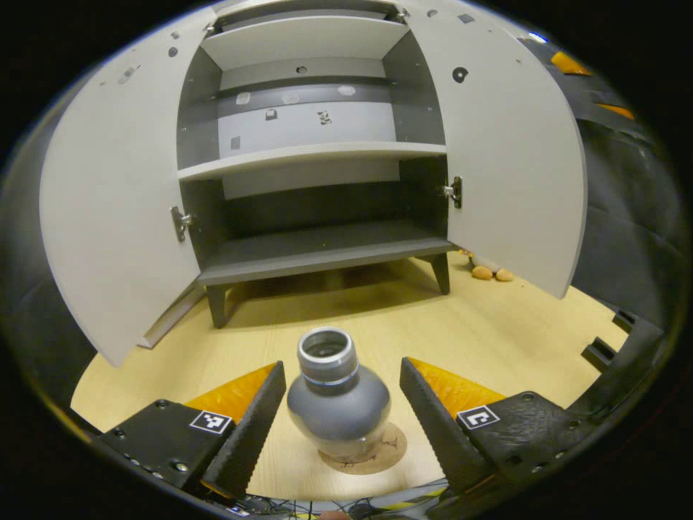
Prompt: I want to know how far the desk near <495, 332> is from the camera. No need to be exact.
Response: It's 31 centimeters away.

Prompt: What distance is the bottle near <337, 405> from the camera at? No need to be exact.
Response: I'd estimate 9 centimeters.

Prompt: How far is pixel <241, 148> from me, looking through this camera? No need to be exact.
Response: About 50 centimeters from the camera.

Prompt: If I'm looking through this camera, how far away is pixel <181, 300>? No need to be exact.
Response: It's about 42 centimeters away.

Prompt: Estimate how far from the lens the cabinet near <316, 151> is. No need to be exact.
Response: The cabinet near <316, 151> sits about 29 centimeters away.

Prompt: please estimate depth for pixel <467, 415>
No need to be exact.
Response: I'd estimate 6 centimeters.

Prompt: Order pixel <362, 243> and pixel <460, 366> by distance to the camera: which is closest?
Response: Pixel <460, 366> sits closer.

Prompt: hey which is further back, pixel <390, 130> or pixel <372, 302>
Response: It's pixel <390, 130>.

